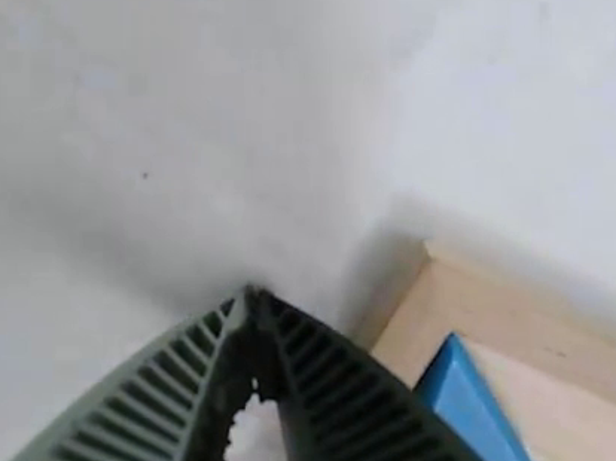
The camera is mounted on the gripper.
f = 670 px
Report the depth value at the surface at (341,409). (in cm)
About 9.5 cm.
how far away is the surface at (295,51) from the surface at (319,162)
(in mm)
Around 17 mm.
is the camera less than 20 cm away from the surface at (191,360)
yep
